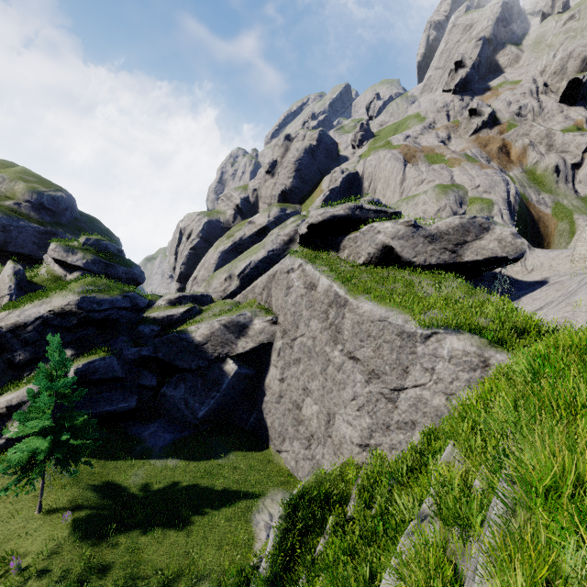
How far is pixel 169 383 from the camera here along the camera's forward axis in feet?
96.5

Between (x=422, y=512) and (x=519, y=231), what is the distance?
143 ft

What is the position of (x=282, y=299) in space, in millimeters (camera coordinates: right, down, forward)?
(-970, 548, 26984)

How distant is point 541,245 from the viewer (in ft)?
133

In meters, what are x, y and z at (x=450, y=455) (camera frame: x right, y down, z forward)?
(3.85, 3.96, 7.18)

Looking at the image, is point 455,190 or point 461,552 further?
point 455,190

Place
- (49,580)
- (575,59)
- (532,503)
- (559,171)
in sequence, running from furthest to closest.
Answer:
(575,59) → (559,171) → (49,580) → (532,503)

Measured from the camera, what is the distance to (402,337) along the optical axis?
16328mm

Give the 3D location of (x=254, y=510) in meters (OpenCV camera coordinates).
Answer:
(-2.69, 14.94, 20.22)

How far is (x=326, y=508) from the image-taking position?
46.4 ft

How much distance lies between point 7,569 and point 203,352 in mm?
16850

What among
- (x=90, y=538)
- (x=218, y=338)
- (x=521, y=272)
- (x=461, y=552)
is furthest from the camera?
(x=521, y=272)

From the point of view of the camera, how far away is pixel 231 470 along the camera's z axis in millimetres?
23859

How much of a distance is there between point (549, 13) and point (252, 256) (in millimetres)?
107773

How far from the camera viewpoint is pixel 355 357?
18812 mm

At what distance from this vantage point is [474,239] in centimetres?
2527

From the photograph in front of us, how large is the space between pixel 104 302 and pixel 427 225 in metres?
27.3

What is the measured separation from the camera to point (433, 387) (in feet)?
48.7

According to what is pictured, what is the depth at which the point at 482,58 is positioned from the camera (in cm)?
7025

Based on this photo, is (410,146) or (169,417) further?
(410,146)

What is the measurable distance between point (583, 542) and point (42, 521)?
81.9 feet

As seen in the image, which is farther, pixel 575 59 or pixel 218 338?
pixel 575 59

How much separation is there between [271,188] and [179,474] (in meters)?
58.8
